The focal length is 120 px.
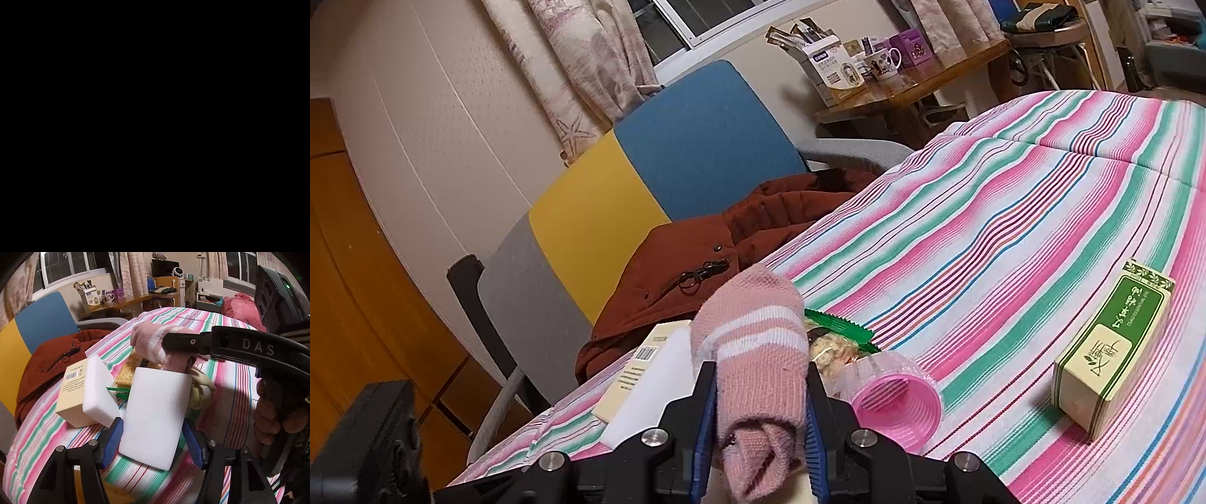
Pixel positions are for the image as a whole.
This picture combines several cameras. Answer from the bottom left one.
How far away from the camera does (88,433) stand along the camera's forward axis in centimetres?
14.4

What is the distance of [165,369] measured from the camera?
12.7cm

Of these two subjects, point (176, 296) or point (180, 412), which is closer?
point (180, 412)

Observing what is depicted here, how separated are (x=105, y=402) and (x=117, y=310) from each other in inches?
29.70

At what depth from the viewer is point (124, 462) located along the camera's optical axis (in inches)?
4.61

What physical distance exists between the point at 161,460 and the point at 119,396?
0.108 m

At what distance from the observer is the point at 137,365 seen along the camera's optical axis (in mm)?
167

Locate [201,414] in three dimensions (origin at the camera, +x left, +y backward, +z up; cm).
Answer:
(-6.5, -14.5, -3.6)

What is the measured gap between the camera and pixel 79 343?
0.261m

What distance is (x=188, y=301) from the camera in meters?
1.816

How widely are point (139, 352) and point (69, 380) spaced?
0.112 metres

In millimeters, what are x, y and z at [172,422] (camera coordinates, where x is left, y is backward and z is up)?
(-18, -105, -32)

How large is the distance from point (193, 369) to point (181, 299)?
2127mm

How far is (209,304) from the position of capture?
167.3cm

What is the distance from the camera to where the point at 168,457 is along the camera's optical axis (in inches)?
3.93

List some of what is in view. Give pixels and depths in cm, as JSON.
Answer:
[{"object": "white sponge block", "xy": [155, 417], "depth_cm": 11.1}]

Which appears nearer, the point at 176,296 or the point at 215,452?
the point at 215,452
